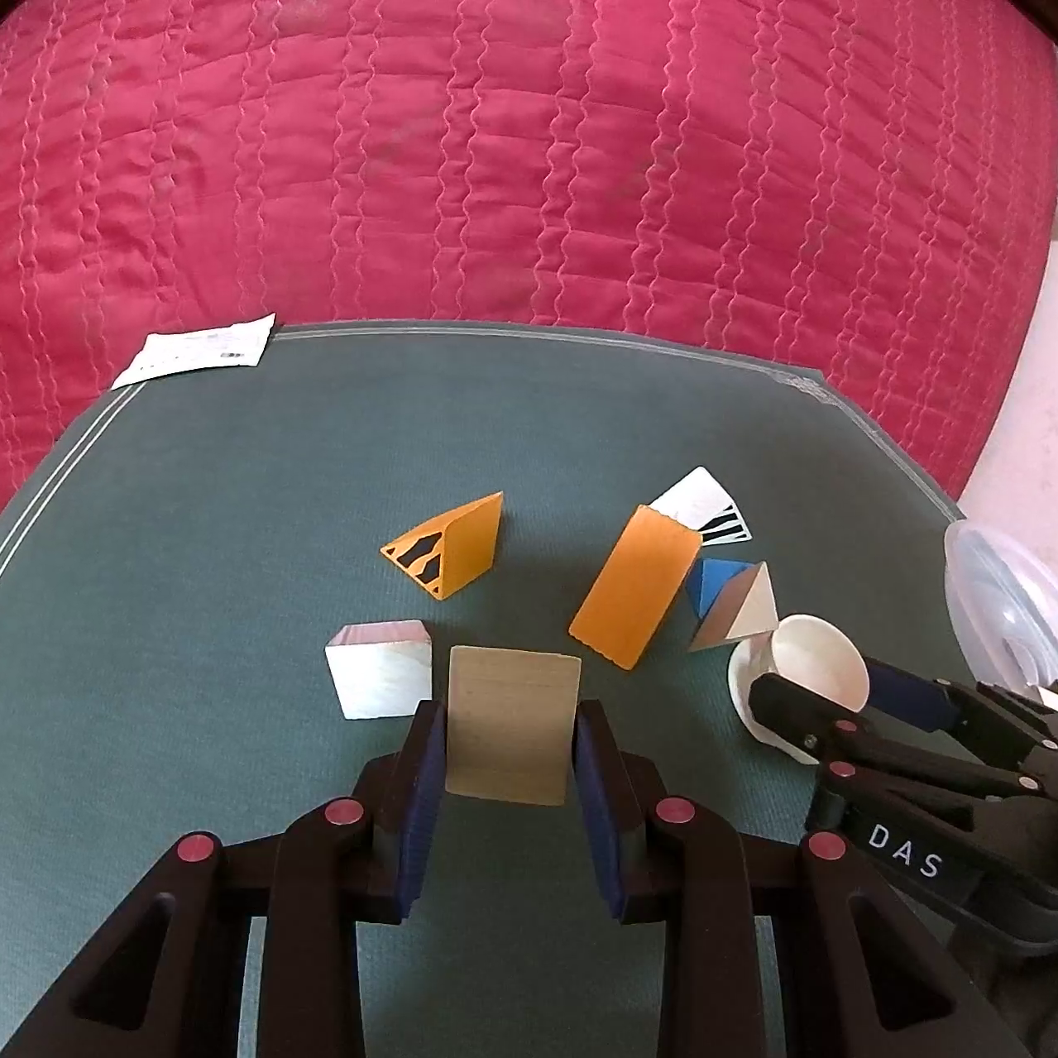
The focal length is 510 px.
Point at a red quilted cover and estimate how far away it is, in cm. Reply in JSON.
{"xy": [683, 199], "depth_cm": 39.1}
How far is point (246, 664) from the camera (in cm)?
16.9
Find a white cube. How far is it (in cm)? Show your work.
Pixel: (380, 666)
Edge pixels: (331, 673), (431, 666)
Apparent size = sqrt((431 - 331)**2 + (673 - 666)**2) = 100 px
Real size ~ 3.0 cm
Depth = focal length * real size / apparent size = 510 * 3.0 / 100 = 15.3 cm
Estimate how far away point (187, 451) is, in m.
0.264
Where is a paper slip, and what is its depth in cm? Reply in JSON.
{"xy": [237, 345], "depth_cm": 37.2}
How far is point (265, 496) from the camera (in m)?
0.239
